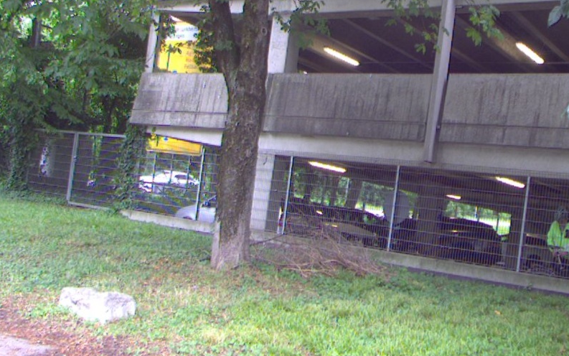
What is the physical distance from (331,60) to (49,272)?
1278 centimetres

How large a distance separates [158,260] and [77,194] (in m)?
12.8

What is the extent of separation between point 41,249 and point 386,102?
6.35 meters

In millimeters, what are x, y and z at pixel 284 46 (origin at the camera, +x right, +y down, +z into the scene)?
(53, -2637, 15062)

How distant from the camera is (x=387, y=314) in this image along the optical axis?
705 centimetres

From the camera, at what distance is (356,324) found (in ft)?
21.8

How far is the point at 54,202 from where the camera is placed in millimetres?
18948

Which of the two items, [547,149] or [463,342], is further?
[547,149]

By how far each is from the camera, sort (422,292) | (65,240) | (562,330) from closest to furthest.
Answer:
(562,330), (422,292), (65,240)

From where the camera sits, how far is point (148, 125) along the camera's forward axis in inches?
678

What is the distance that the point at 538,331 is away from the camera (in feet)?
21.8

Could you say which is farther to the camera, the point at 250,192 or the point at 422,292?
the point at 250,192

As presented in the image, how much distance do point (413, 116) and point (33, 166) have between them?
1178 cm

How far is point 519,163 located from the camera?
37.7ft

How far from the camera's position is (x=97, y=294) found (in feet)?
21.8

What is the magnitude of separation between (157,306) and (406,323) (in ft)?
8.22

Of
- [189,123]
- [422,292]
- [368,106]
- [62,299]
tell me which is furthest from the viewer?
[189,123]

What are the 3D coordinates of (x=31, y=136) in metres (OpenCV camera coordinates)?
(-6.70, -1.06, 20.25)

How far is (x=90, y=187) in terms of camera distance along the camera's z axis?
80.7 feet

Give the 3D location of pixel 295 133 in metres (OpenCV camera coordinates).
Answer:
(0.26, -0.84, 14.36)

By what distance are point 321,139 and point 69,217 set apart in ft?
17.9

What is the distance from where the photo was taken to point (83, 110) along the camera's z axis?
2430cm
